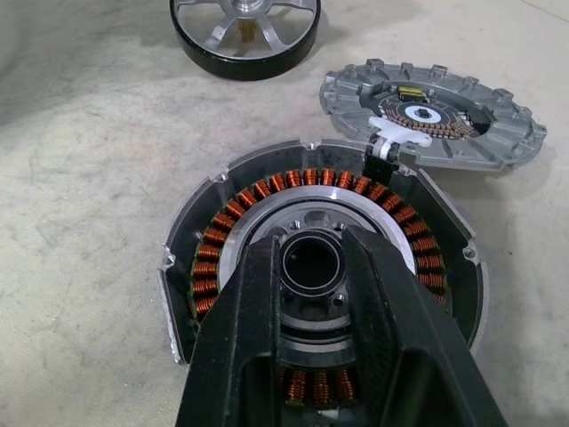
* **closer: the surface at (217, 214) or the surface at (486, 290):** the surface at (486, 290)
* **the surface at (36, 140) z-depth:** 17.4 cm
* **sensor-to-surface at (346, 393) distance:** 8.3 cm
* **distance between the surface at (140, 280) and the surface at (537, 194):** 15.9 cm
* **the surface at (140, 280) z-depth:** 12.7 cm
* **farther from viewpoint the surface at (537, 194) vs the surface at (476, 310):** the surface at (537, 194)
